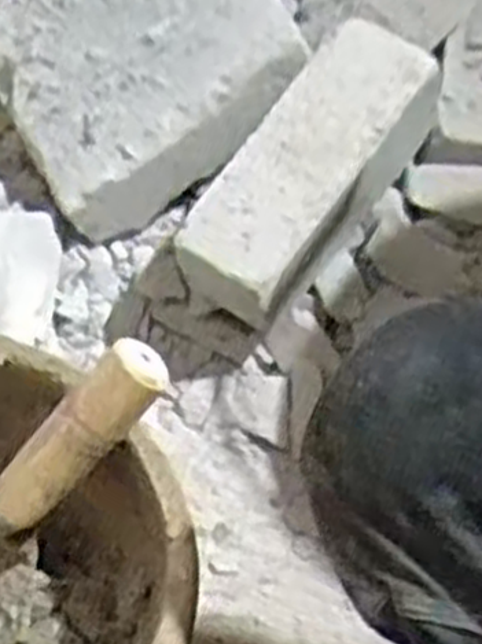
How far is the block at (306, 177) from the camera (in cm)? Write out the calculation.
Edges: (416, 46), (208, 307)
True size ≈ 22.0 cm
Size in the image = √((416 - 208)² + (307 - 46)²) = 334 px
Focal length ≈ 1050 px
Distance from the camera = focal length × true size / size in the image = 1050 × 22.0 / 334 = 69.2 cm
